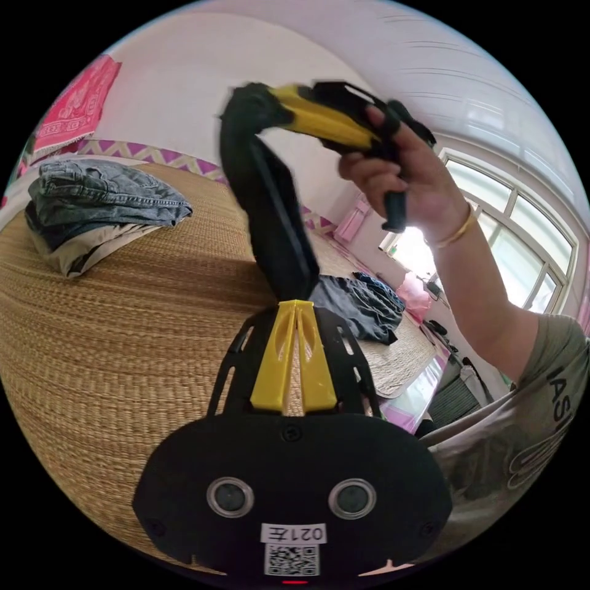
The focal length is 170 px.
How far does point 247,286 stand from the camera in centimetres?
36.6

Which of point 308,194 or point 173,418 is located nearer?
point 173,418

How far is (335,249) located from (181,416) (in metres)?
1.870

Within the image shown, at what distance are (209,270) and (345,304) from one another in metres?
0.456

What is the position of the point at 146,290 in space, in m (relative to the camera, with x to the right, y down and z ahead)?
(-0.236, -0.016, 0.211)

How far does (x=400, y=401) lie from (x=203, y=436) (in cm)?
48.1

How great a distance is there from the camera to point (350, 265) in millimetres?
1463

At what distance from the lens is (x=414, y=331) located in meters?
0.969

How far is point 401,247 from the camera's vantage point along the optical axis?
2.064 metres

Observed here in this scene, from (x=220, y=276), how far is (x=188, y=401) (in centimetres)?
25.8

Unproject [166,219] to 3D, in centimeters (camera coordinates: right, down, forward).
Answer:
(-31.8, -20.0, 32.5)

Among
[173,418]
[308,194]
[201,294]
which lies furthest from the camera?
[308,194]

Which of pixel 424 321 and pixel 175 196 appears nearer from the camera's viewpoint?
pixel 175 196

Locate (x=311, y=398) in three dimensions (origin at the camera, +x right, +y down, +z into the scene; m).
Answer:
(0.006, 0.040, 0.064)

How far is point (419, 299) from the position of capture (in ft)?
4.527

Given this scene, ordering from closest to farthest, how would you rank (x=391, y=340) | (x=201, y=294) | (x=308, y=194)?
1. (x=201, y=294)
2. (x=391, y=340)
3. (x=308, y=194)

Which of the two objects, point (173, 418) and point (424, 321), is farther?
point (424, 321)

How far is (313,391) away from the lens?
0.217 ft

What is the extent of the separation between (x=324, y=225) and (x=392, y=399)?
8.719 ft

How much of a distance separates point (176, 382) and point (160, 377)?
0.061 feet

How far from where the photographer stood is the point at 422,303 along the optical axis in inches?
54.17

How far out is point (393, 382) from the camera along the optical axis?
0.393 metres

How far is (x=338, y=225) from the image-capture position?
2.653 meters
